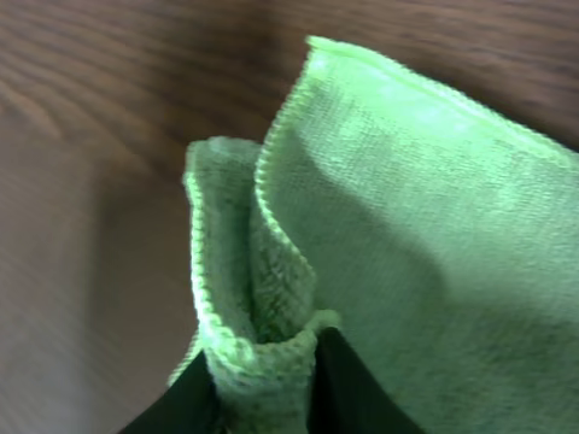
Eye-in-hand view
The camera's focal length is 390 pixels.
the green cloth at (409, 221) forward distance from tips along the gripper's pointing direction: 5 centimetres.
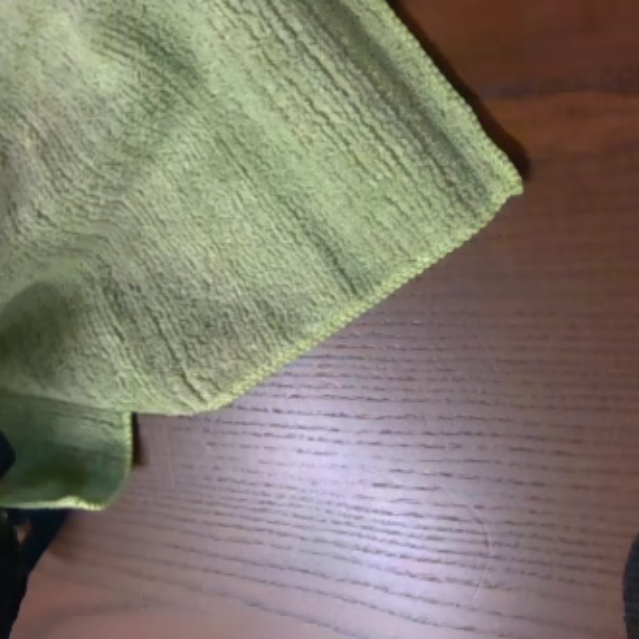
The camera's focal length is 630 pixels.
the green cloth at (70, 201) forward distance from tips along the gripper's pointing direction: 15 centimetres.
